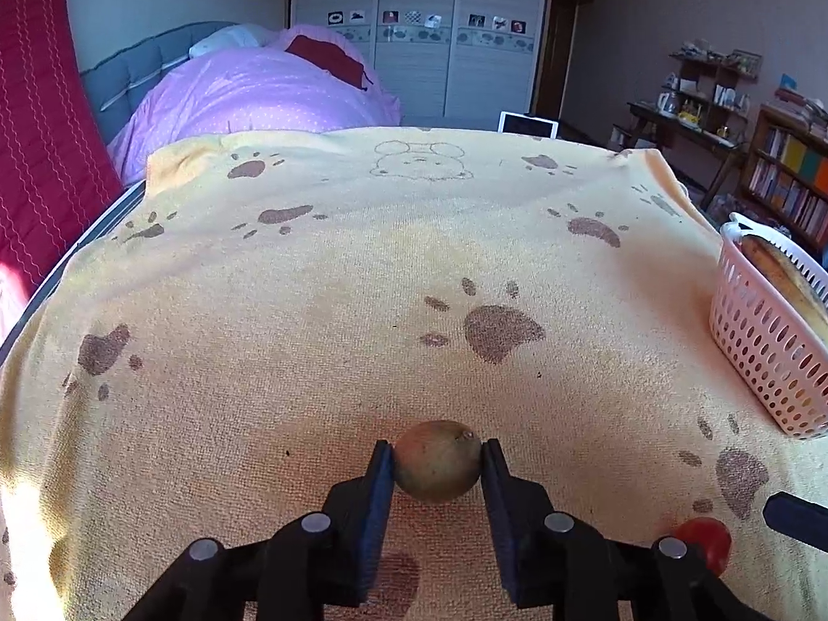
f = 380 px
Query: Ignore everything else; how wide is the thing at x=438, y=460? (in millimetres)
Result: Approximately 26mm.
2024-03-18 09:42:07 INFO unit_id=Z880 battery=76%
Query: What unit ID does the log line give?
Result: Z880
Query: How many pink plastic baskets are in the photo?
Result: One
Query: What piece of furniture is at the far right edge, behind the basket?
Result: A bookshelf full of books
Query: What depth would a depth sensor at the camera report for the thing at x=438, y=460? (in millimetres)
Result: 109mm.
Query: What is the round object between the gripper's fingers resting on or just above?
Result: A yellow towel with paw prints
